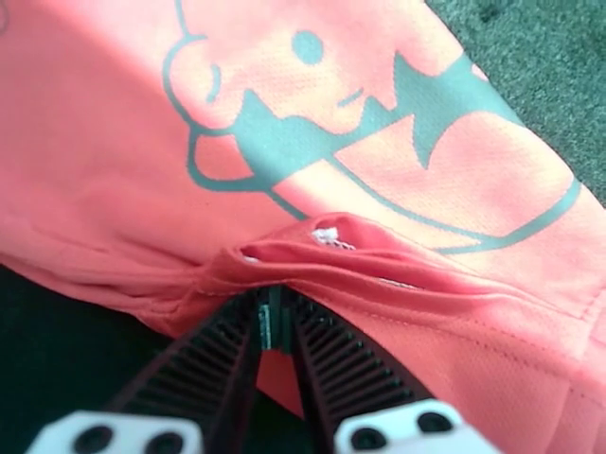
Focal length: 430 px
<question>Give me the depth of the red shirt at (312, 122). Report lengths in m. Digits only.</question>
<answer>0.132</answer>
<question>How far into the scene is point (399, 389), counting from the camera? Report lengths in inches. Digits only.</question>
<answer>3.4</answer>
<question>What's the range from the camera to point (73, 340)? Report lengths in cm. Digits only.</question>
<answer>15.7</answer>
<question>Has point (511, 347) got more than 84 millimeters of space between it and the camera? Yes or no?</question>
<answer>Yes.</answer>
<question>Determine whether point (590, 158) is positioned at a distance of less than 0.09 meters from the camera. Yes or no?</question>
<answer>No.</answer>
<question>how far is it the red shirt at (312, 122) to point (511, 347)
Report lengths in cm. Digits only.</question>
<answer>8.9</answer>
